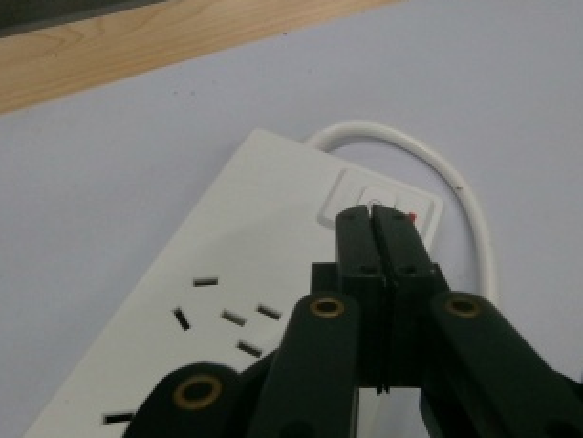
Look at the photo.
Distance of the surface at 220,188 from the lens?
around 15.9 cm
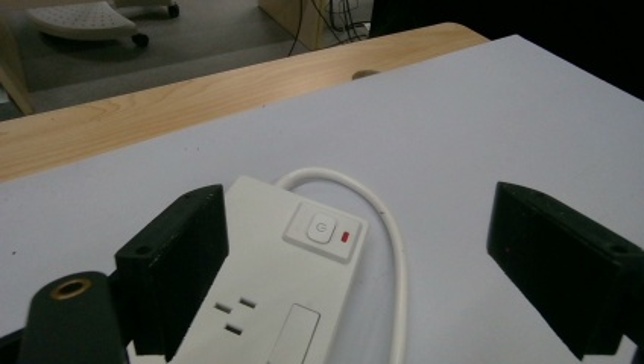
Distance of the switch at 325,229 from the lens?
around 18.1 cm
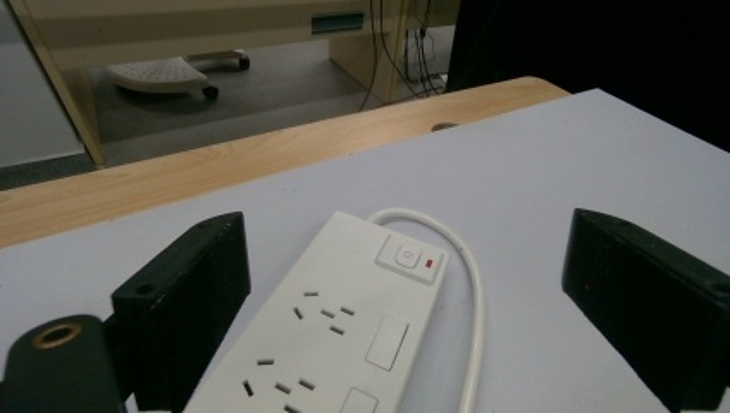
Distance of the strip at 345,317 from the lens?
around 20.3 cm
